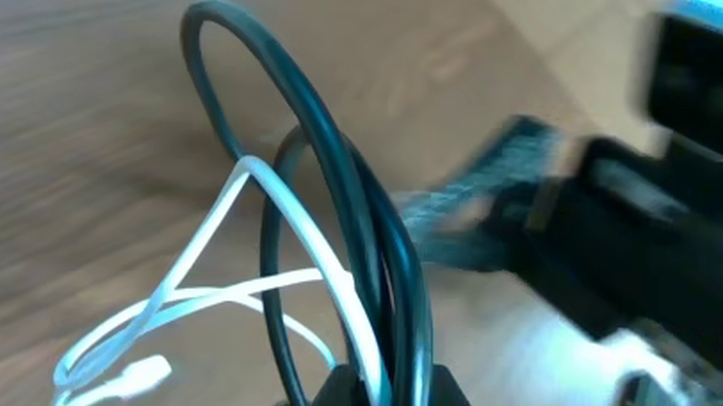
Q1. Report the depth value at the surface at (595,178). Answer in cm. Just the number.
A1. 21.2

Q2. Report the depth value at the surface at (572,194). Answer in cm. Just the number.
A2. 22.1

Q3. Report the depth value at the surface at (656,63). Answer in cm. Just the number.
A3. 17.2

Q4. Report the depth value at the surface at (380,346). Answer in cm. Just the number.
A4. 8.7

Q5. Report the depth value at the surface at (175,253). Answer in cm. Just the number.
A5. 40.3

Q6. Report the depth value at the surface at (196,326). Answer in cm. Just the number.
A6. 38.8

